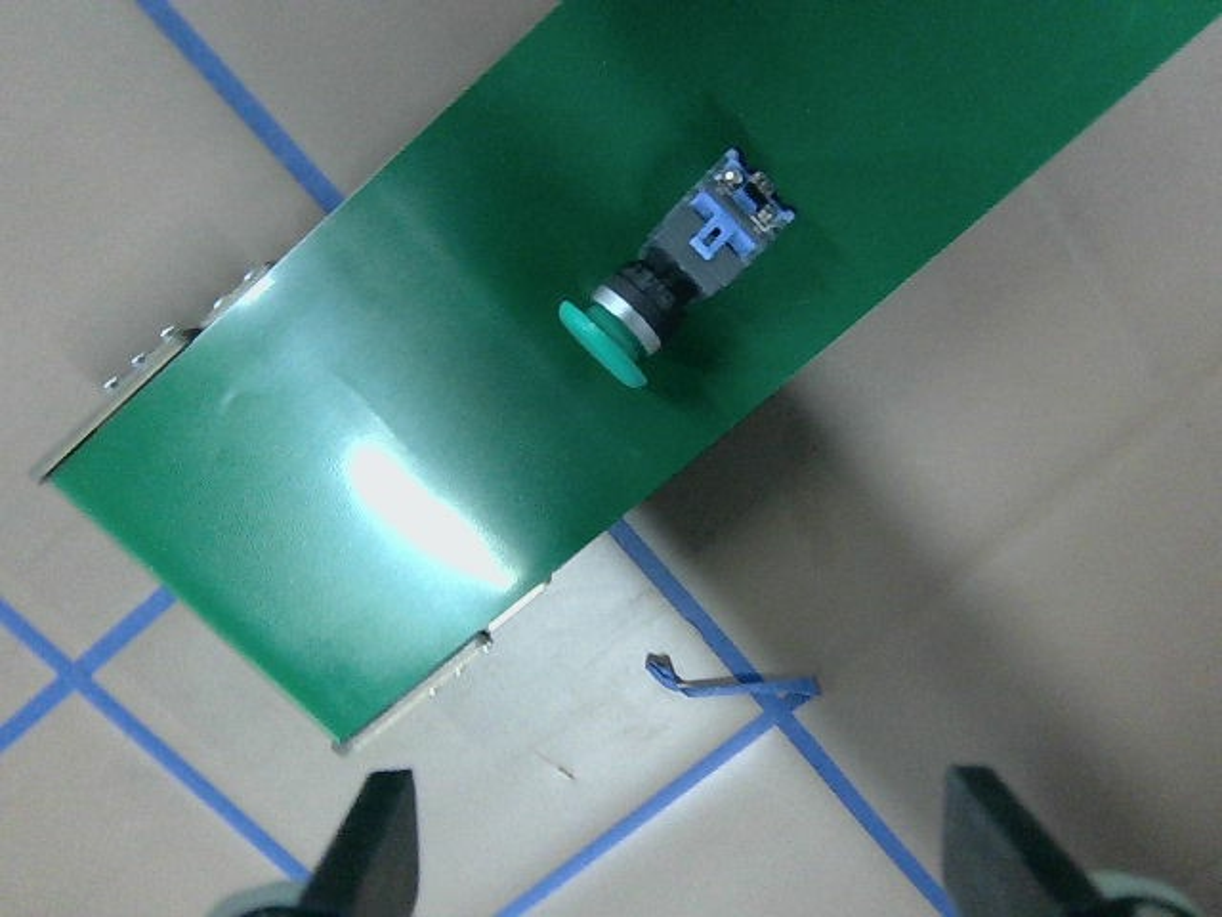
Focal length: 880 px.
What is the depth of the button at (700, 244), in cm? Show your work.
True size: about 8.7 cm
Edge pixels: (591, 354), (768, 177)
Size in the image = sqrt((768 - 591)^2 + (354 - 177)^2) = 250 px
Depth = focal length * true size / size in the image = 880 * 8.7 / 250 = 30.6 cm
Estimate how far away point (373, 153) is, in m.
0.37
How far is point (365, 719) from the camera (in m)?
0.35
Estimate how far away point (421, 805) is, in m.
0.45
